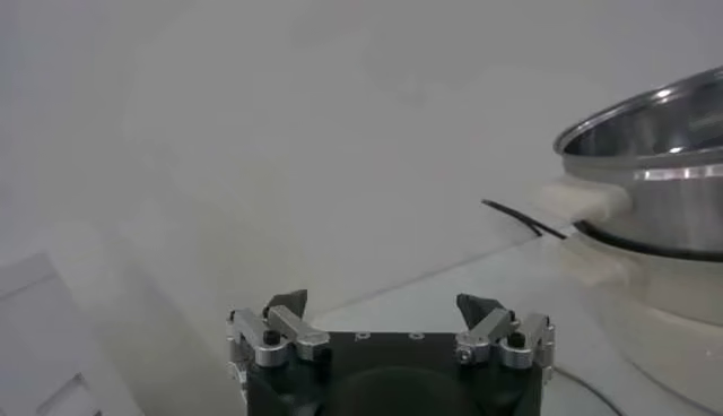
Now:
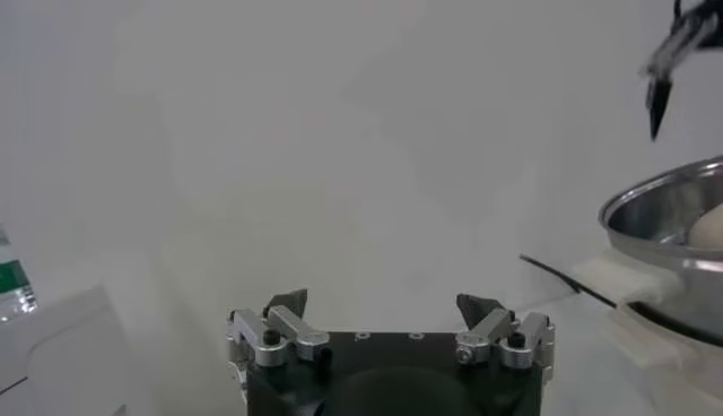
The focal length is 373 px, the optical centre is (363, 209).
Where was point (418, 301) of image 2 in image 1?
[382, 252]
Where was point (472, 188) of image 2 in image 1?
[434, 134]
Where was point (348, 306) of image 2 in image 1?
[312, 261]
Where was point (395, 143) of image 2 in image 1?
[353, 88]
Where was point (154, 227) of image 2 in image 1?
[99, 187]
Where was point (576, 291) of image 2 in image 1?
[536, 233]
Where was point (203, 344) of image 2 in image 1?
[164, 307]
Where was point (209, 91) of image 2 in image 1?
[148, 33]
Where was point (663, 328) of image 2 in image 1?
[611, 247]
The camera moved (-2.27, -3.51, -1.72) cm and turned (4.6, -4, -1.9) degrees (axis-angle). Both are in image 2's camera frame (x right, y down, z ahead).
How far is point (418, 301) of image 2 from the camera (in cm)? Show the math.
Match in image 1: (382, 252)
Lens distortion: small
Without the rotation = (382, 252) rotated by (-4.6, 4, 1.9) degrees = (407, 284)
Parallax in y = 284 - 301 = -17 px
Pixels from centre = 284 - 209 = 75 px
Depth = (focal length · move down - pixels from centre · move ahead) / parallax = (373 · (-3.51) - 75 · (-1.72)) / (-17) = (-1309.23 - (-129)) / (-17) = -1180.23 / (-17) = 69.4 cm
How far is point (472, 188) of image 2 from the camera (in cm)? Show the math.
Match in image 1: (434, 134)
Lens distortion: small
Without the rotation = (434, 134) rotated by (-4.6, 4, 1.9) degrees = (462, 167)
Parallax in y = 167 - 188 = -21 px
Pixels from centre = 167 - 209 = -42 px
Depth = (focal length · move down - pixels from centre · move ahead) / parallax = (373 · (-3.51) - (-42) · (-1.72)) / (-21) = (-1309.23 - 72.24) / (-21) = -1381.47 / (-21) = 65.8 cm
